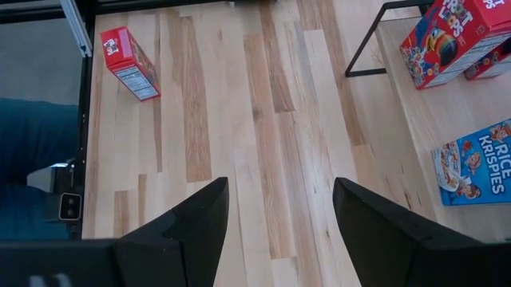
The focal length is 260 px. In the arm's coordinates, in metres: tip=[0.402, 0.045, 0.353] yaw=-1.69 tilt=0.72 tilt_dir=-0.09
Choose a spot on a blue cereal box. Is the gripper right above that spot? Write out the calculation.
Blue cereal box: at (473, 159)
Going straight down, the gripper lands at: (271, 228)
Offset right in the image: about 0.208 m
Offset up in the image: about 0.058 m
Image right, in the arm's axes = (cos(yaw), sin(yaw)) = (cos(-1.69), sin(-1.69)) = (-0.119, -0.993)
Image up, in the arm's axes = (-sin(yaw), cos(yaw)) = (0.993, -0.119)
Move = offset right * image right + offset up * image up = 0.208 * (-0.119, -0.993) + 0.058 * (0.993, -0.119) = (0.033, -0.213) m
New position = tip + move = (0.402, 0.045) + (0.033, -0.213) = (0.435, -0.168) m
Distance to move = sqrt(0.033^2 + (-0.213)^2) = 0.216 m
Lined up (within 0.02 m)? 0.216 >= 0.02, so no
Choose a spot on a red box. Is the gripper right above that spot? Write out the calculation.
Red box: at (130, 64)
Going straight down, the gripper lands at: (271, 228)
Offset right in the image: about -0.223 m
Offset up in the image: about 0.243 m
Image right, in the arm's axes = (cos(yaw), sin(yaw)) = (cos(-1.69), sin(-1.69)) = (-0.119, -0.993)
Image up, in the arm's axes = (-sin(yaw), cos(yaw)) = (0.993, -0.119)
Move = offset right * image right + offset up * image up = -0.223 * (-0.119, -0.993) + 0.243 * (0.993, -0.119) = (0.268, 0.193) m
New position = tip + move = (0.402, 0.045) + (0.268, 0.193) = (0.670, 0.238) m
Distance to move = sqrt(0.268^2 + 0.193^2) = 0.330 m
Lined up (within 0.02 m)? 0.330 >= 0.02, so no
